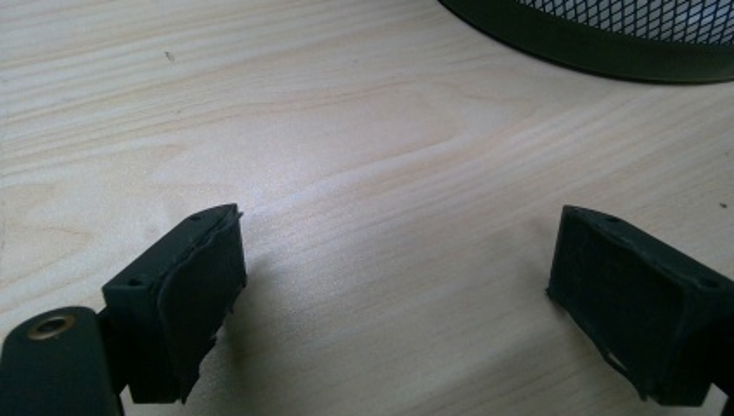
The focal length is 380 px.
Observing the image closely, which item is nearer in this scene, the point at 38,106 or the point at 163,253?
the point at 163,253

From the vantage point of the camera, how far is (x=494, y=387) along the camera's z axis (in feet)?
0.299

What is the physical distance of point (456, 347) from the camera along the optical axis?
3.76 inches

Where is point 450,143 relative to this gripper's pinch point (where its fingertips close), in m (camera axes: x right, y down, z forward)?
(0.018, -0.029, 0.012)

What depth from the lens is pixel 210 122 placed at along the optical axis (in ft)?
0.420

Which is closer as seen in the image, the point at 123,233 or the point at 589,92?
the point at 123,233

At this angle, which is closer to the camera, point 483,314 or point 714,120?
point 483,314

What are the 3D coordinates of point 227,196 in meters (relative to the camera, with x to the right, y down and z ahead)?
(-0.043, -0.004, 0.115)

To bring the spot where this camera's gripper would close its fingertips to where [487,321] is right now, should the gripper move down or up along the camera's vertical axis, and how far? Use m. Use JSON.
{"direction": "down", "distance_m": 0.022}

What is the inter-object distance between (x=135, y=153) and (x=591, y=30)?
0.158 meters

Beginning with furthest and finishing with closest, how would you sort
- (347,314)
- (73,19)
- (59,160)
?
1. (73,19)
2. (59,160)
3. (347,314)

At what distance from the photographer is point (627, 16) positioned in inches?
4.81

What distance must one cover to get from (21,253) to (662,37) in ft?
0.686

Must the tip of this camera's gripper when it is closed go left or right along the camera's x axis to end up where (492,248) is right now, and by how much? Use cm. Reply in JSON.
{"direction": "right", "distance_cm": 2.6}

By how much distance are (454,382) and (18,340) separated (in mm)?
84

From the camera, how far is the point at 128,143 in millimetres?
124

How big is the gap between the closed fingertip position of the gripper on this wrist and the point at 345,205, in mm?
18

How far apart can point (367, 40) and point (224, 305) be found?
0.376 feet

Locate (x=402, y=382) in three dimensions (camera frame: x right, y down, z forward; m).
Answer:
(0.009, 0.042, 0.091)

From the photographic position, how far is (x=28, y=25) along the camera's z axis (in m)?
0.150

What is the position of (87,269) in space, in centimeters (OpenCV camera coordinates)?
(-7.8, 1.7, 10.4)

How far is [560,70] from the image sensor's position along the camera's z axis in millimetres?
142

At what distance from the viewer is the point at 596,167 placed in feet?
0.399

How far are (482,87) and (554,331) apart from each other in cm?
8.6

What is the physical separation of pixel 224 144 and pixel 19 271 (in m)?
0.065

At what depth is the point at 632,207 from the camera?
0.115 meters

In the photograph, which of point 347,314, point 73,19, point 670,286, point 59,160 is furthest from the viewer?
point 73,19
